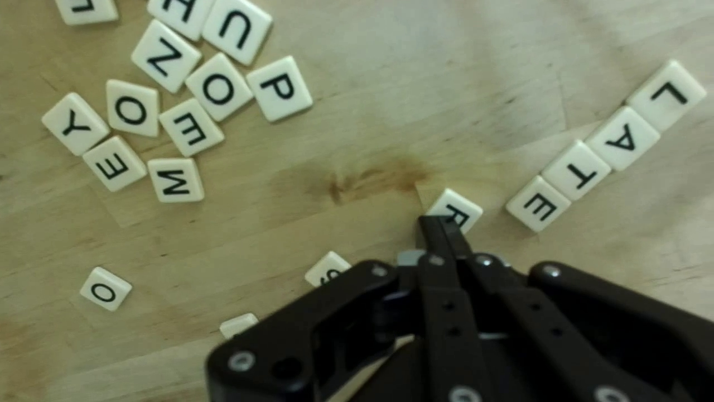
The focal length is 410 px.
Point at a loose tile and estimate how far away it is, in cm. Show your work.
Position in the image: (215, 90)
Edges: (200, 102), (239, 72)
Size in the image = sqrt((239 - 200)^2 + (102 - 72)^2) = 49 px
Physical size: about 1.9 cm
Depth = focal length * physical size / size in the image = 410 * 1.9 / 49 = 15.9 cm
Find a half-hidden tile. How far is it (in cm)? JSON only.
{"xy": [323, 268], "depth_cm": 18.4}
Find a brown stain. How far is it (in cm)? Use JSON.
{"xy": [385, 176], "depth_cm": 16.6}
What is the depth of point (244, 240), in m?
0.184
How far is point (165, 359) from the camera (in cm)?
22.1
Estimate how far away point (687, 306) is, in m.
0.187
